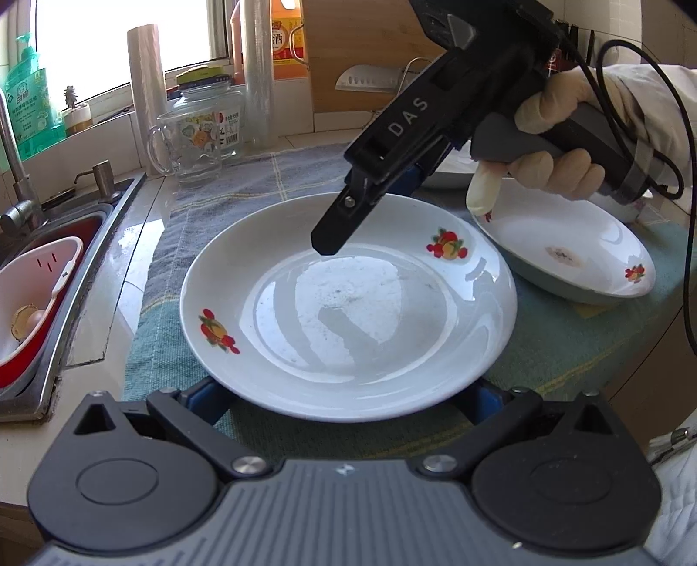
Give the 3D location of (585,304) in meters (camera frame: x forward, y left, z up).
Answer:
(0.188, -0.174, -0.009)

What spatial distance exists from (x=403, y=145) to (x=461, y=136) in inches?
2.31

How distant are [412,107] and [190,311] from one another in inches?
5.62

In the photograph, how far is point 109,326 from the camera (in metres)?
0.186

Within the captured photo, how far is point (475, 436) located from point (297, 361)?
104 millimetres

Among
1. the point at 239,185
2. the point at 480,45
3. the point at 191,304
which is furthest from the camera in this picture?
the point at 239,185

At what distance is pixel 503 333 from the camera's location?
129mm

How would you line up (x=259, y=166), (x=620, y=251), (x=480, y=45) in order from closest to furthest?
(x=480, y=45), (x=620, y=251), (x=259, y=166)

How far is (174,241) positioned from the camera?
0.818 ft

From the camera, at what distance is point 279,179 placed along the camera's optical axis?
35.3cm

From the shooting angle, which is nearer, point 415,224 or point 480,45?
point 480,45

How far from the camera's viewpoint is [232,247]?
0.201 m

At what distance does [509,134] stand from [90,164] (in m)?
0.641

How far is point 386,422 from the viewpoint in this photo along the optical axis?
0.137m

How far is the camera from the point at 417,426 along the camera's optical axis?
135 mm

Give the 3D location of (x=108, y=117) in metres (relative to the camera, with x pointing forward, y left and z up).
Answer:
(0.451, 0.476, 0.351)

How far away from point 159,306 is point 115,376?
0.185 feet

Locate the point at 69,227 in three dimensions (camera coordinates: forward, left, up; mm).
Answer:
(337, 399, 93)

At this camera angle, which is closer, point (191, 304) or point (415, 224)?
point (191, 304)

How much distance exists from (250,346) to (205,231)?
5.97 inches

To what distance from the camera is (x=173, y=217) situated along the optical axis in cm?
29.5

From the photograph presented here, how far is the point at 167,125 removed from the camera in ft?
0.969

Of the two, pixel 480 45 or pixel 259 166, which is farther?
pixel 259 166
